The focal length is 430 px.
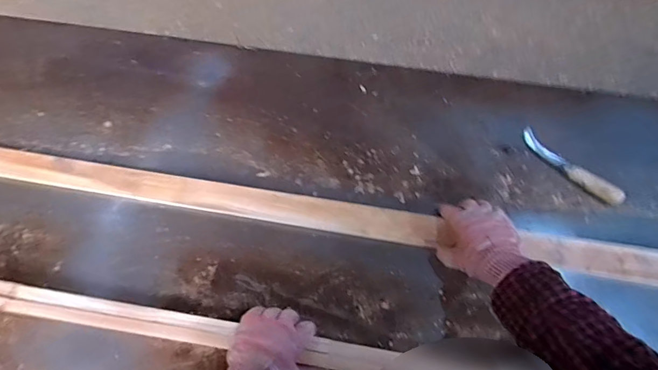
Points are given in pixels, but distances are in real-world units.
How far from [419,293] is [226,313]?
0.966 ft

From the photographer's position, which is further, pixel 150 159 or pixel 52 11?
pixel 52 11

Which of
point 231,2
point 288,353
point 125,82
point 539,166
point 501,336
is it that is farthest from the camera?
point 231,2

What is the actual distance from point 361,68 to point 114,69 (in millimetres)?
460

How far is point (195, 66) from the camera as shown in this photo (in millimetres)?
786

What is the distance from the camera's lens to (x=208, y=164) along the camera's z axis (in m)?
0.726

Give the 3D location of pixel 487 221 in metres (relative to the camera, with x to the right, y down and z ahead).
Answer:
(0.222, 0.051, 0.596)

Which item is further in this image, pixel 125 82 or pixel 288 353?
pixel 125 82

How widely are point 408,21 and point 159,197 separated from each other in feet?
3.700

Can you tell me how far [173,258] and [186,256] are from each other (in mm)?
19

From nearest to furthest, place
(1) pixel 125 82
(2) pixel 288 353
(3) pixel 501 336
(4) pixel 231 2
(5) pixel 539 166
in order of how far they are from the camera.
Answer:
(2) pixel 288 353, (3) pixel 501 336, (5) pixel 539 166, (1) pixel 125 82, (4) pixel 231 2

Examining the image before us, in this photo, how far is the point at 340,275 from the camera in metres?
0.658

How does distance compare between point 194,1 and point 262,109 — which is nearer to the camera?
point 262,109

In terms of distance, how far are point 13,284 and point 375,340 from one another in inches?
20.87

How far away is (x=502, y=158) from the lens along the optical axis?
2.302 feet

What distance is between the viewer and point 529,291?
1.655 feet

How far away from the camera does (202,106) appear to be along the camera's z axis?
29.86 inches

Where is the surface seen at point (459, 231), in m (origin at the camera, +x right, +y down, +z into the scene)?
(0.185, 0.066, 0.604)

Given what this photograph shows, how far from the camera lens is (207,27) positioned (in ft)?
5.424

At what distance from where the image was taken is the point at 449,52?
4.710 feet

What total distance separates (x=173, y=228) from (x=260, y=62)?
340 millimetres

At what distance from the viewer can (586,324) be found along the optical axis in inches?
17.70

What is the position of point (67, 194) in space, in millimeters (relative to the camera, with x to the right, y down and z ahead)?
(-429, 16, 698)
